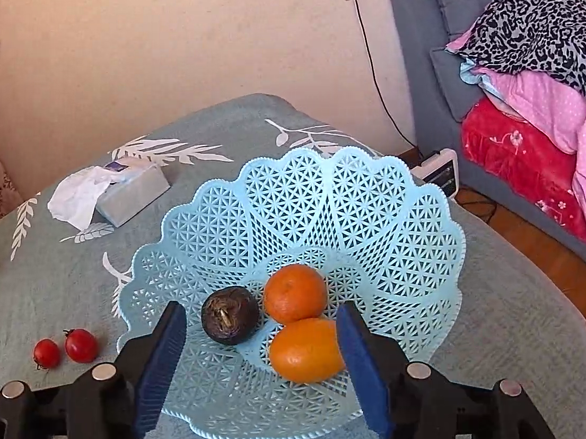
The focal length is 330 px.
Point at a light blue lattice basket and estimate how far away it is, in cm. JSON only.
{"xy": [315, 196], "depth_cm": 26.1}
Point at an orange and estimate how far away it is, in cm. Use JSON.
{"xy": [305, 350], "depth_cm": 16.1}
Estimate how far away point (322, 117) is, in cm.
128.6
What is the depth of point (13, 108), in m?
0.867
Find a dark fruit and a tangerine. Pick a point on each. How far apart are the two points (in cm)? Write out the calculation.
Dark fruit: pixel (230, 314), depth ≈ 20.4 cm
Tangerine: pixel (295, 293), depth ≈ 18.9 cm
Gap in the image plane ≈ 4.3 cm
Depth gap = 20.4 − 18.9 = 1.5 cm
Distance = √(gap in the image plane² + depth gap²) = √(4.3² + 1.5²) = 4.6 cm
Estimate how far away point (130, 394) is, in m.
0.070
